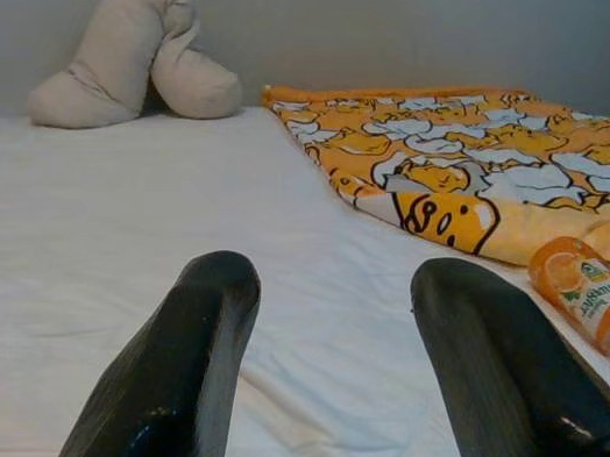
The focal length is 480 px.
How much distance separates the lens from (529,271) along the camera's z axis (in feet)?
1.459

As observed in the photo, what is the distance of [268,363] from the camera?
35.6 centimetres

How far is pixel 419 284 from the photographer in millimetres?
106

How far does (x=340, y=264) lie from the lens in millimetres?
493

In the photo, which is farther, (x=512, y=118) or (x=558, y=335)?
(x=512, y=118)

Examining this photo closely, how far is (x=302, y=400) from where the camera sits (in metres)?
0.325

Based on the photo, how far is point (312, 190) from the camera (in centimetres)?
67.9

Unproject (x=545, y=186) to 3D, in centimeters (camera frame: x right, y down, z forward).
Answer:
(34.5, -6.0, 67.8)

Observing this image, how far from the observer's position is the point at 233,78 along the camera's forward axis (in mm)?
1056

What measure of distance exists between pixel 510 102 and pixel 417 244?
2.651ft

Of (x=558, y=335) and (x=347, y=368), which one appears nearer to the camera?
(x=558, y=335)

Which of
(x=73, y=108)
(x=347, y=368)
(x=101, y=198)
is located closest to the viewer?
(x=347, y=368)

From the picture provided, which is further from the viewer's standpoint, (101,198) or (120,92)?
(120,92)

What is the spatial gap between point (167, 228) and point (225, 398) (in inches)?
20.26

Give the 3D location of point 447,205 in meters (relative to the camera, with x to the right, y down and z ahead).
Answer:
(0.164, -0.026, 0.543)

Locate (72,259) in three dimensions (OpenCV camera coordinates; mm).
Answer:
(-246, 34, 496)

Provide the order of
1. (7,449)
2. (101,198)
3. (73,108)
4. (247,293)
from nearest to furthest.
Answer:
(247,293), (7,449), (101,198), (73,108)

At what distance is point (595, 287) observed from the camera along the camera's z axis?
0.376 metres

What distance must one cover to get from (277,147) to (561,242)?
0.546 m

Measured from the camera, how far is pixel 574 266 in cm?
39.6

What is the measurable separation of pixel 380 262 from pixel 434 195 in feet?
0.395

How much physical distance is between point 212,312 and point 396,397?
289mm

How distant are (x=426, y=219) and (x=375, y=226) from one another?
2.44 inches
